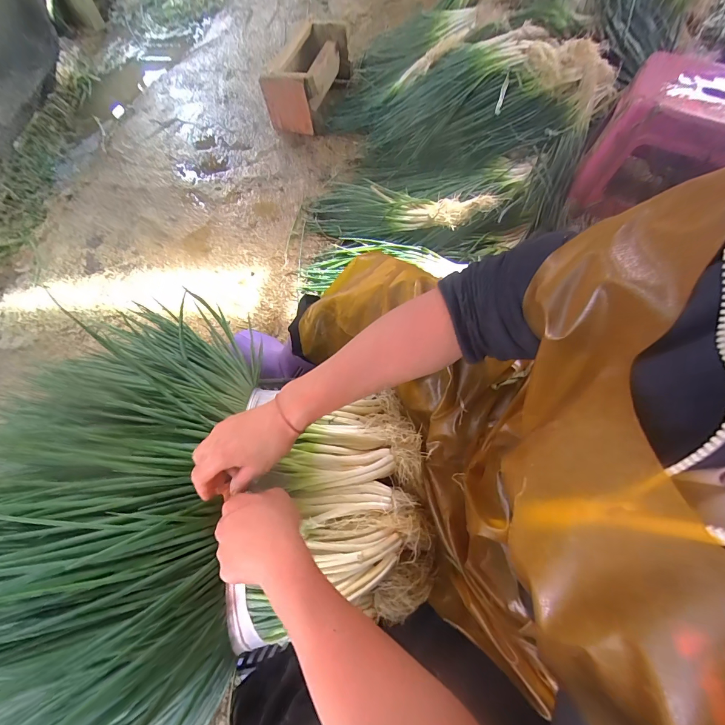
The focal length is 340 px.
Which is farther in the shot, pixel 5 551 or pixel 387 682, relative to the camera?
pixel 5 551

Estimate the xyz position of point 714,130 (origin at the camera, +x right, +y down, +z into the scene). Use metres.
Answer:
(0.732, -0.482, 0.713)

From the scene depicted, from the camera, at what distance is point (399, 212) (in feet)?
2.869

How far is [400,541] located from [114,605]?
0.996ft

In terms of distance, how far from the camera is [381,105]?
107.3 cm

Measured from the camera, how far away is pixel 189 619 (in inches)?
14.47

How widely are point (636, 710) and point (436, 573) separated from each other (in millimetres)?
309

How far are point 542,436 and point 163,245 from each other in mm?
1123

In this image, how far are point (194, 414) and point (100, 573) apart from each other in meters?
0.173

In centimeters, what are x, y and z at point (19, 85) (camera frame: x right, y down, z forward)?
(-128.6, -103.7, 128.4)

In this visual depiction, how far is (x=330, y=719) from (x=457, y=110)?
3.858 feet

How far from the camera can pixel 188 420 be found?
0.421 metres

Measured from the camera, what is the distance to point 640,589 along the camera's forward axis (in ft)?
0.530

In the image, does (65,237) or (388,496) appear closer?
(388,496)

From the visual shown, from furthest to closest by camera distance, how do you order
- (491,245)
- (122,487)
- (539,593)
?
(491,245) > (122,487) > (539,593)

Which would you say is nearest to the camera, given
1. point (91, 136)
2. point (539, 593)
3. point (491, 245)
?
point (539, 593)

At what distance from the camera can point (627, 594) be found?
166mm

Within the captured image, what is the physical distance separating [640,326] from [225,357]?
517 millimetres

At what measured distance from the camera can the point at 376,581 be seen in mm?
405

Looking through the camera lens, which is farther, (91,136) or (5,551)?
(91,136)

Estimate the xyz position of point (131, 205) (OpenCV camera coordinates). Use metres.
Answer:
(-0.727, -0.496, 1.080)

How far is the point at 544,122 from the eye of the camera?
2.996ft

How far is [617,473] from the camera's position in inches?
7.06
